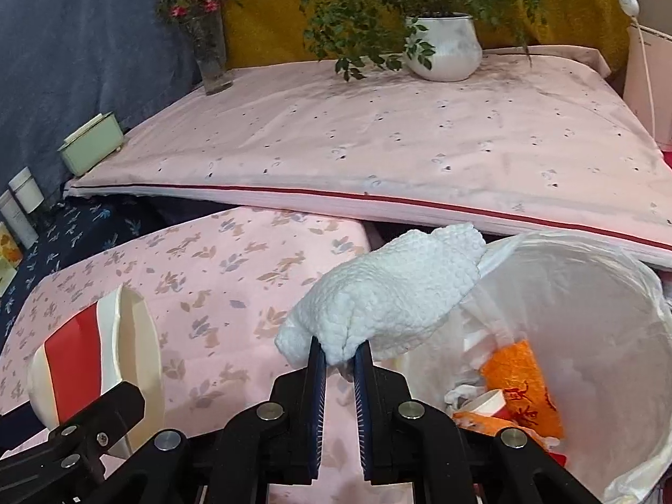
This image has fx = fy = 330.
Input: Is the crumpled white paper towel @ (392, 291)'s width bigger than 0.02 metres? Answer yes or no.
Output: Yes
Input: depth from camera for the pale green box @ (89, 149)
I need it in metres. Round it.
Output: Its depth is about 0.68 metres.
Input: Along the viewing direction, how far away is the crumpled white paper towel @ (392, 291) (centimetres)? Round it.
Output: I'd estimate 13 centimetres.
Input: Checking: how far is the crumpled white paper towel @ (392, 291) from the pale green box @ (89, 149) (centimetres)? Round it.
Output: My estimate is 95 centimetres.
